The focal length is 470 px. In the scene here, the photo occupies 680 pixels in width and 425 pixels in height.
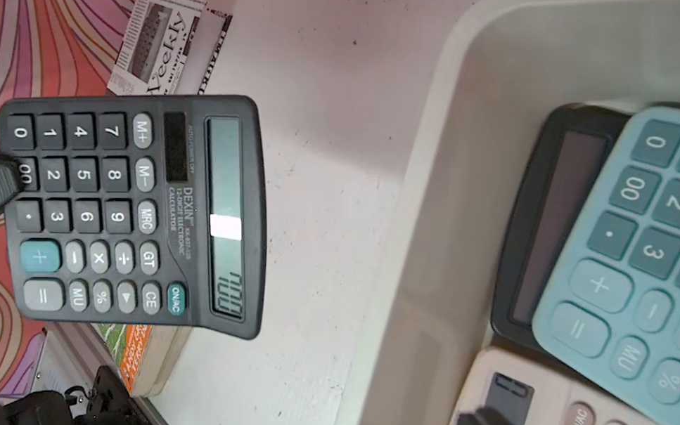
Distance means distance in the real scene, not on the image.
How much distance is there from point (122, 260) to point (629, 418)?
0.842 ft

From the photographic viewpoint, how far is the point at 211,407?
478 mm

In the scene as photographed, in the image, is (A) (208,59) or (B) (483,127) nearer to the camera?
(B) (483,127)

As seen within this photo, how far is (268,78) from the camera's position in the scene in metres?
0.49

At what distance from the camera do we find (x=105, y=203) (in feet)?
0.79

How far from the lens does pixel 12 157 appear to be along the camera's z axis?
0.23m

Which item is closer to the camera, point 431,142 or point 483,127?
point 431,142

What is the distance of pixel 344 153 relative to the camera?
42.2cm

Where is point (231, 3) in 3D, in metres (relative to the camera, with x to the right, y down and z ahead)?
(-0.134, -0.239, 0.546)

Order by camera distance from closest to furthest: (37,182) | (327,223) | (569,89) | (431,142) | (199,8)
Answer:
(431,142)
(37,182)
(569,89)
(327,223)
(199,8)

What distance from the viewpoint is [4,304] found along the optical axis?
0.66 meters

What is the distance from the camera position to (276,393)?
434 mm

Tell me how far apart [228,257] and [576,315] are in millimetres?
170

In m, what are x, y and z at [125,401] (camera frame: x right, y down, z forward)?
(-0.257, 0.210, 0.542)

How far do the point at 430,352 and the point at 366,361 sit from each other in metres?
0.05

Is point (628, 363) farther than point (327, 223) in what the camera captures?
No

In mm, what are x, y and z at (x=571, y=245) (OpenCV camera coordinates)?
(110, 13, 267)

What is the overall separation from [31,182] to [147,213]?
0.07 metres

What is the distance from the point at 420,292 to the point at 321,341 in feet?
0.66

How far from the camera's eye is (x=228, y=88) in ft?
1.73

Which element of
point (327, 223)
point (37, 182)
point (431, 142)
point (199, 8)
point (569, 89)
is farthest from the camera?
point (199, 8)

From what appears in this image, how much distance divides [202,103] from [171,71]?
1.102ft

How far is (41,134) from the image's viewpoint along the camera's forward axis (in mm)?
230
